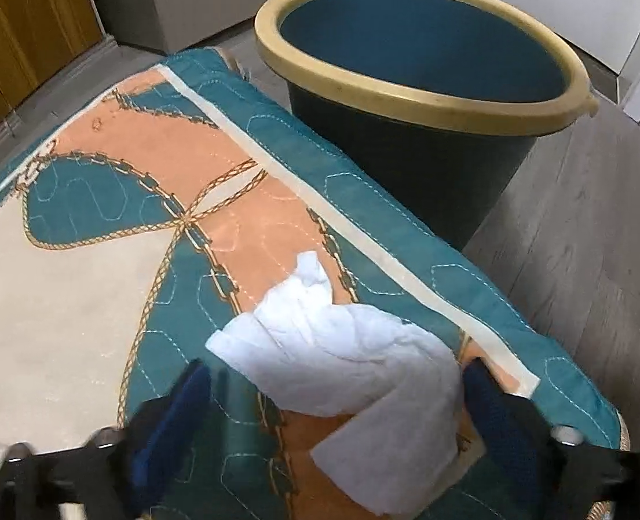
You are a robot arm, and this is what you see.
- 3D distance between the spot at pixel 289,314 and the spot at pixel 354,472: 6.0 cm
- which farther the spot at pixel 208,197 vs the crumpled white tissue at pixel 342,374: The spot at pixel 208,197
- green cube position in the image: Green cube not visible
